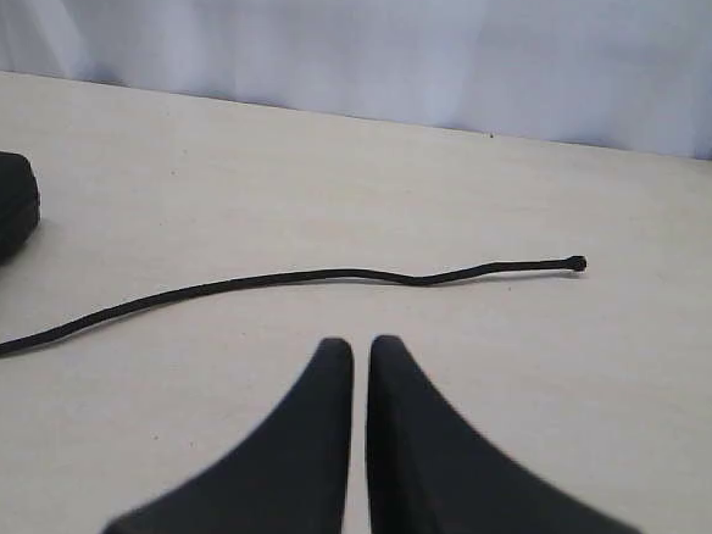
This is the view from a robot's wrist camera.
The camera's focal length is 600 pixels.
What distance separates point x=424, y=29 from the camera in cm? Approximately 63.1 cm.
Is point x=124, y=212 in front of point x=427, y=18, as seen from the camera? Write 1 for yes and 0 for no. 1
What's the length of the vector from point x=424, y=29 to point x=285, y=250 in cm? Approximately 31.5 cm.
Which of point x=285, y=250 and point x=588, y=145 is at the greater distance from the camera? Point x=588, y=145.
